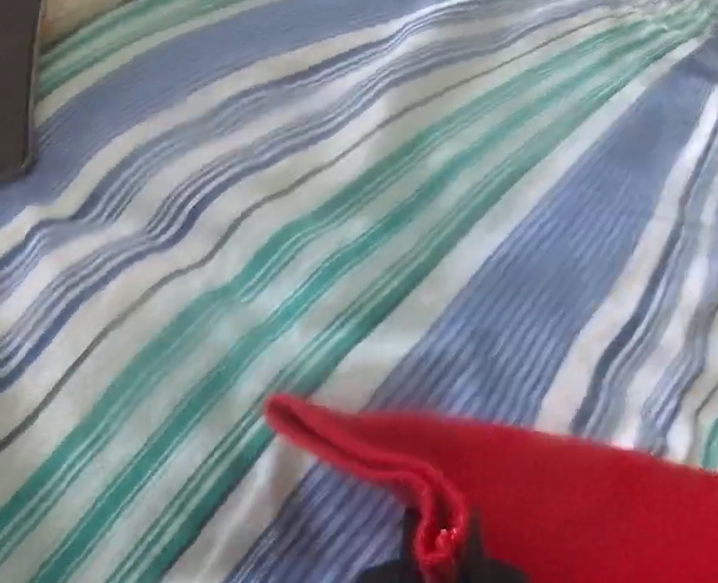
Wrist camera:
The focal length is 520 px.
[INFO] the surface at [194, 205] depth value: 178 mm
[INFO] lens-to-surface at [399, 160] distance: 216 mm
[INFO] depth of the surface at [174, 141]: 192 mm
